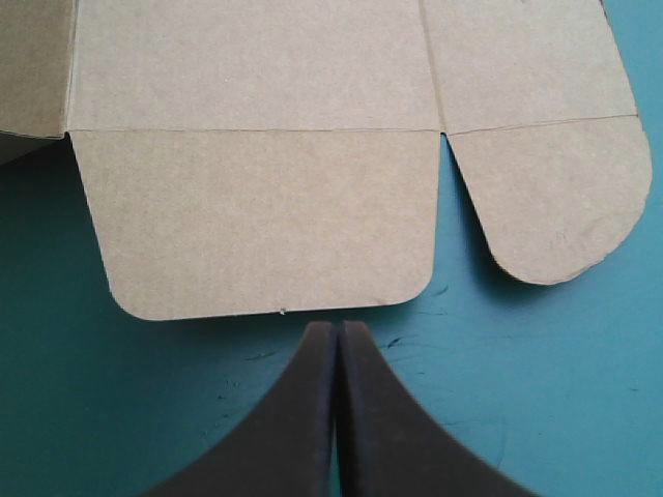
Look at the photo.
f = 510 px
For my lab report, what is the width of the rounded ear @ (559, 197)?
8.3cm

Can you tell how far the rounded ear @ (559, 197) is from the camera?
25.1cm

